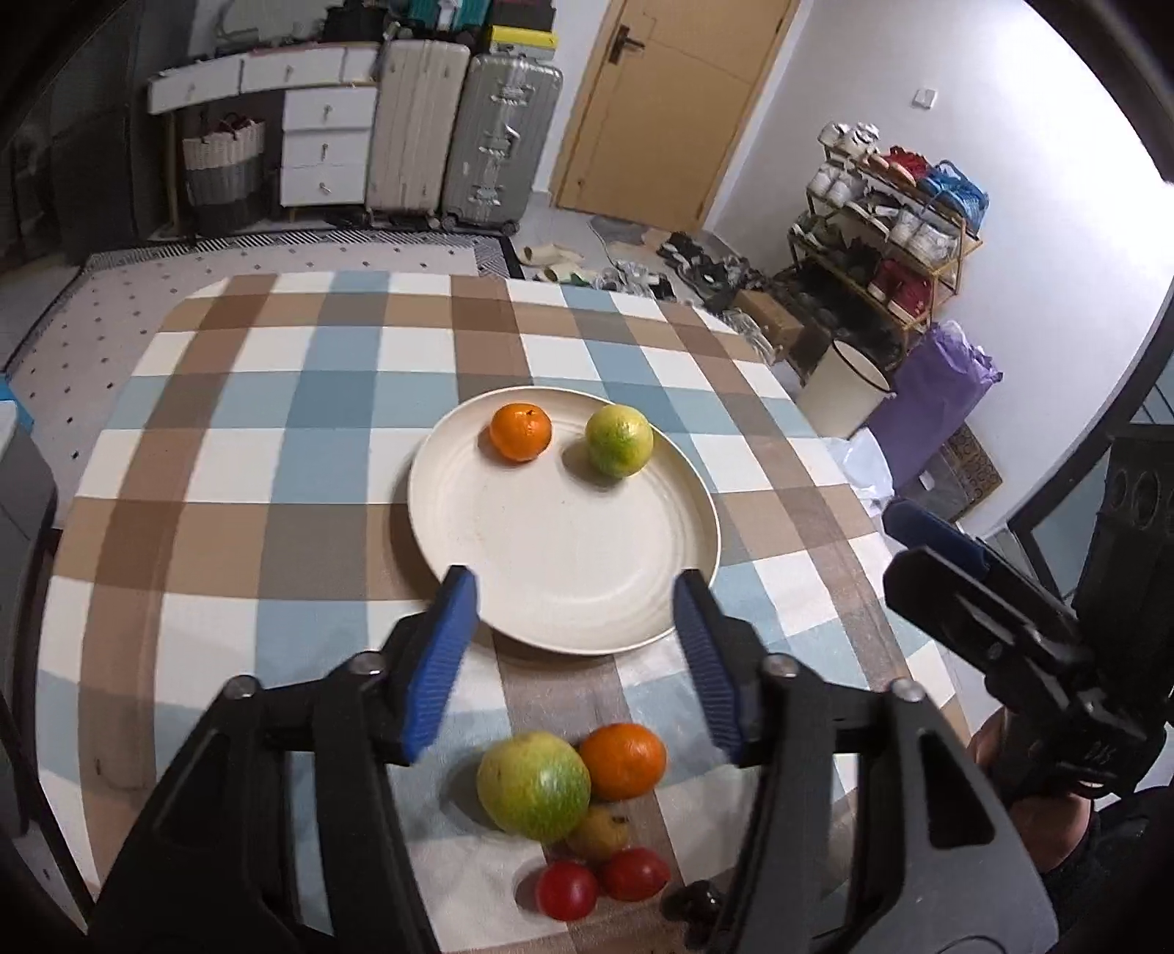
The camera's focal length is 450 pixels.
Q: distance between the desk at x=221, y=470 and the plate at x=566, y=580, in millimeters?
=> Roughly 276 mm in a straight line.
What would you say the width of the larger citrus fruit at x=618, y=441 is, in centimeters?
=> It's about 5.7 cm across.
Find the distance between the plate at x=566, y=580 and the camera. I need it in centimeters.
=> Approximately 30.1 cm.
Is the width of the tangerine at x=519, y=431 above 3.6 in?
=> No
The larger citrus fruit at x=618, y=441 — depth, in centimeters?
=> About 34.0 cm from the camera.
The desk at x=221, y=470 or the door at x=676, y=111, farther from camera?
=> The door, by depth.
